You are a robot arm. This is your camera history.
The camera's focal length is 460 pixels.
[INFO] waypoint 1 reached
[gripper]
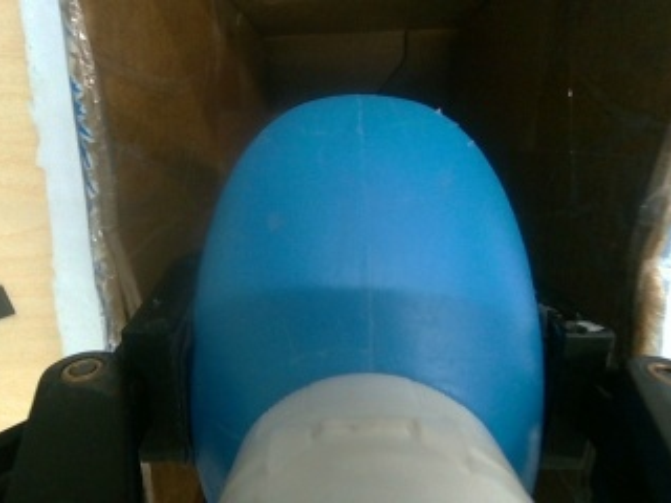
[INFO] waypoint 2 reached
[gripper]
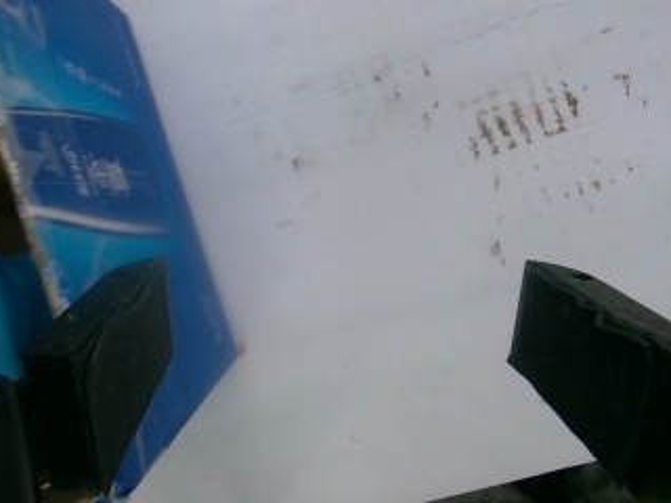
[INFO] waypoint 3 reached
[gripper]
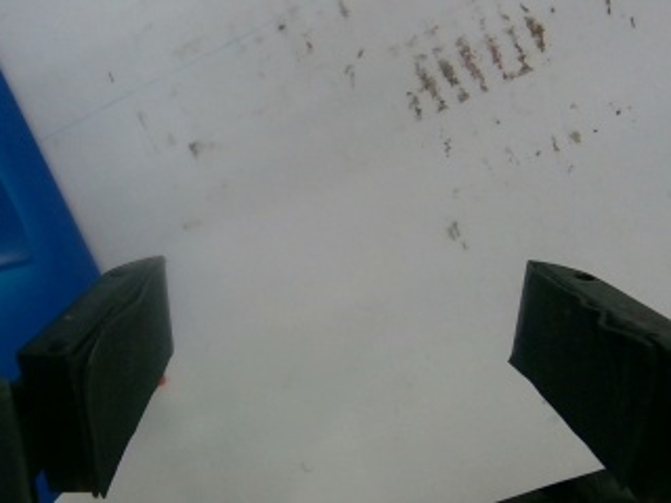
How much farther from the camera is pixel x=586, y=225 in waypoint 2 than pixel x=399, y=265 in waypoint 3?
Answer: 6.1 cm
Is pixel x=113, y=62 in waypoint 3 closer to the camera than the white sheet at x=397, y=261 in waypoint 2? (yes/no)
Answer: yes
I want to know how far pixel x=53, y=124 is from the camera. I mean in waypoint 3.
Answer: 23.4 cm
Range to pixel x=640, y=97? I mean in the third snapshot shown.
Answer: 23.7 cm
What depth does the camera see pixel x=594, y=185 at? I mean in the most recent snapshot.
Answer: 24.4 cm
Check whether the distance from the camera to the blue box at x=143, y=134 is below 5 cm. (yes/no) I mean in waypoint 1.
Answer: no
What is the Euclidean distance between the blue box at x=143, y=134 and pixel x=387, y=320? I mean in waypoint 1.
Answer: 6.5 cm
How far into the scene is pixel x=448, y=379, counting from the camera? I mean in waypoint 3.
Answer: 26.3 cm
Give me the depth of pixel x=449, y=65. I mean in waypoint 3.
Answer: 23.3 cm
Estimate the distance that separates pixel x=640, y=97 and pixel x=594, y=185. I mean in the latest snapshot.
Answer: 4.6 cm
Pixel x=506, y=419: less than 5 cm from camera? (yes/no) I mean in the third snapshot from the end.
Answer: no
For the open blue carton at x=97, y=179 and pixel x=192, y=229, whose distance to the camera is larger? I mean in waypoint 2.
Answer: pixel x=192, y=229
